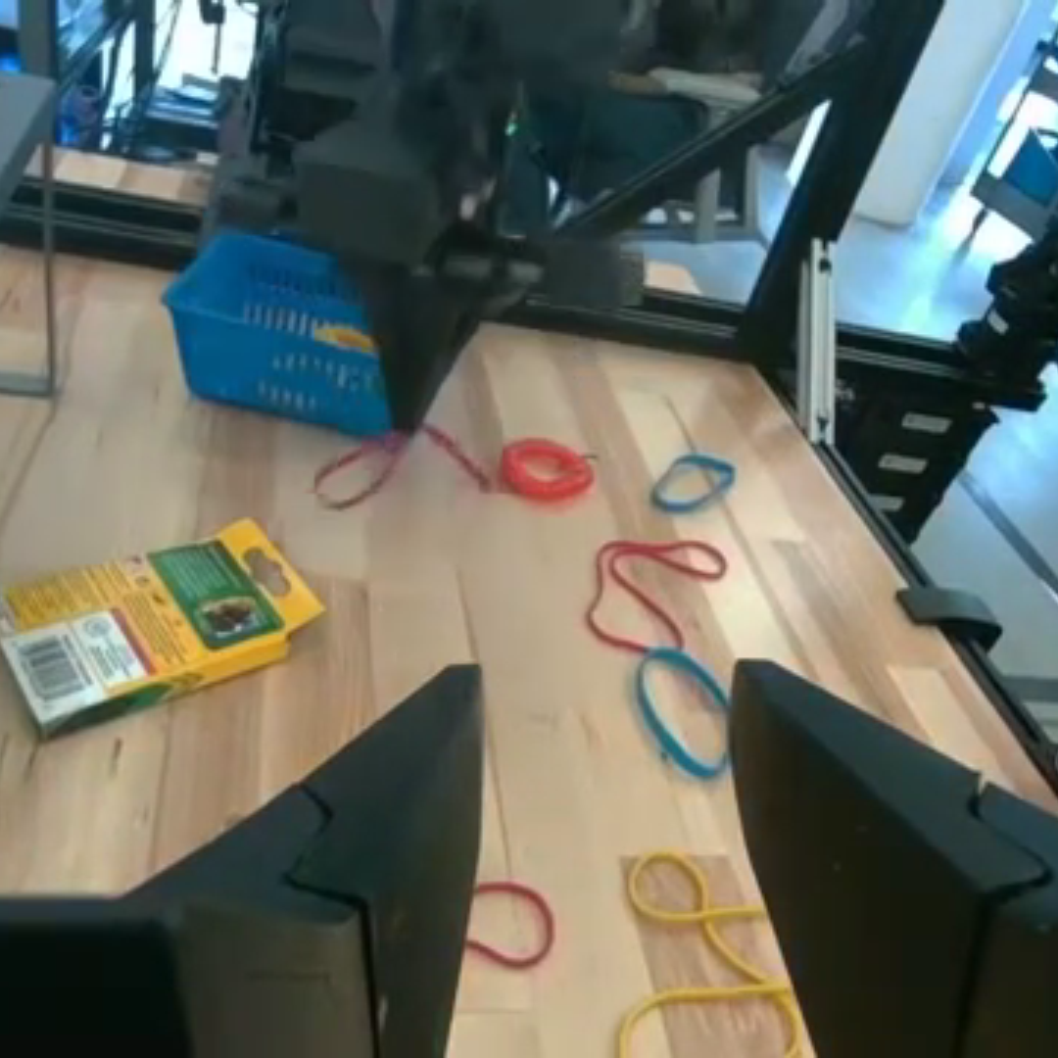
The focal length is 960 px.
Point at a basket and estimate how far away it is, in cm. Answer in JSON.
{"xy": [280, 339], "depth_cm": 49.3}
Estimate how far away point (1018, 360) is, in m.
0.805
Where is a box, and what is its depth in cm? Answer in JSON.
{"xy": [130, 630], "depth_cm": 36.6}
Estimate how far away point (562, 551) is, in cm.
50.0
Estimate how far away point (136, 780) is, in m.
0.329
